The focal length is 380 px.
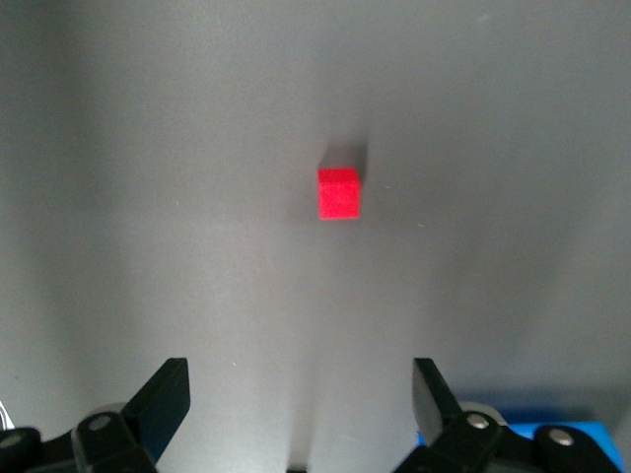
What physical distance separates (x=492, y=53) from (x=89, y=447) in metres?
0.357

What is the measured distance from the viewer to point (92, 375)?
0.477 m

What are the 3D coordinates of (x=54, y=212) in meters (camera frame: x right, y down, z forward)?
(-0.252, -0.025, 0.362)

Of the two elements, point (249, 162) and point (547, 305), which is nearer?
point (249, 162)

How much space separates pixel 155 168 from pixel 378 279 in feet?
0.827

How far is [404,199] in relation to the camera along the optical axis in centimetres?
37.3

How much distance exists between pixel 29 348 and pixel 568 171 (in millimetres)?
623

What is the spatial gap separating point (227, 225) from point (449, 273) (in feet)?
0.803

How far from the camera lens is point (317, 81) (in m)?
0.314

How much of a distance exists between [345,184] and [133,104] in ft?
0.621

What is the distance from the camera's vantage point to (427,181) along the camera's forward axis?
0.365 metres

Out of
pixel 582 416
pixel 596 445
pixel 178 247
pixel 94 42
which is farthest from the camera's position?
pixel 582 416

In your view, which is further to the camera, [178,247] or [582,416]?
[582,416]

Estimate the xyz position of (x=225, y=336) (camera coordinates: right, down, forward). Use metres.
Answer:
(-0.110, 0.117, 0.454)

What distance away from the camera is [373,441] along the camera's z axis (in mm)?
580

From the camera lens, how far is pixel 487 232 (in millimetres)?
397

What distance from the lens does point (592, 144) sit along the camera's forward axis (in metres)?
0.353

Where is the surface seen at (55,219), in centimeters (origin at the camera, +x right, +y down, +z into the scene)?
(-25.4, -1.8, 36.5)

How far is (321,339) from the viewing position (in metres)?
0.463

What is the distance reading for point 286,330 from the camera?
0.453 m

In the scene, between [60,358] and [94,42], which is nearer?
[94,42]

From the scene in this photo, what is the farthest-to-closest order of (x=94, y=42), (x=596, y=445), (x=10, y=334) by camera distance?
(x=10, y=334) > (x=94, y=42) > (x=596, y=445)

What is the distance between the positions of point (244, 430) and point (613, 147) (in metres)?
0.564
